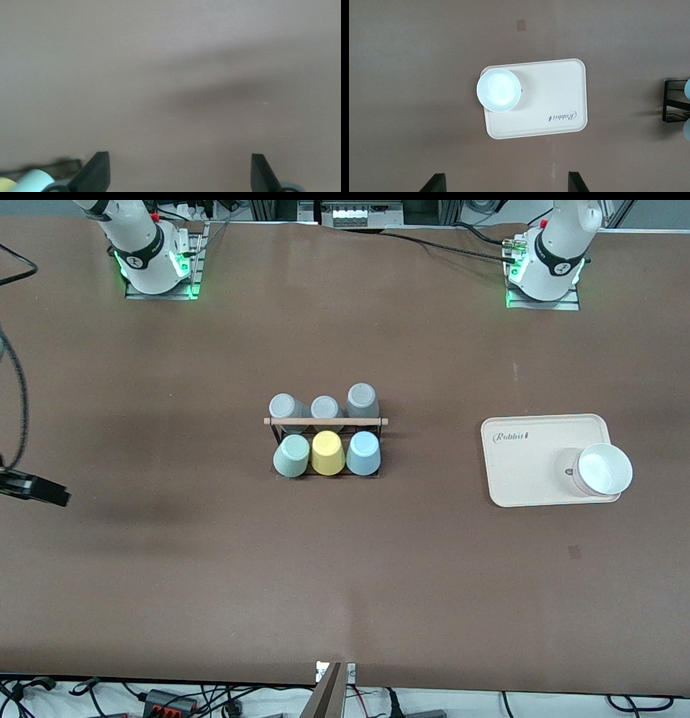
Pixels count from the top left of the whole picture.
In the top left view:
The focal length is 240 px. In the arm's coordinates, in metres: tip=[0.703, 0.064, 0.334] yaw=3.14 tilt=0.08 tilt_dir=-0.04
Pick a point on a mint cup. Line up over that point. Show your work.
Mint cup: pixel (29, 183)
Going straight down, the gripper lands at: (204, 81)
Gap right in the picture ≈ -0.317 m
Gap up in the picture ≈ -0.173 m
Picture right, in the arm's axes = (cos(yaw), sin(yaw)) = (cos(3.14), sin(3.14)) = (-1.000, 0.002)
Picture up, in the arm's axes = (-sin(yaw), cos(yaw)) = (-0.002, -1.000)
Move = gap right × picture right + gap up × picture up = -0.317 × (-1.000, 0.002) + (-0.173) × (-0.002, -1.000) = (0.317, 0.172) m
Goal = tip + move = (0.703, 0.064) + (0.317, 0.172) = (1.020, 0.236) m
Distance to move = √(0.317² + 0.172²) = 0.361 m
Lined up before moving (within 0.02 m)? 0.361 ≥ 0.02, so no
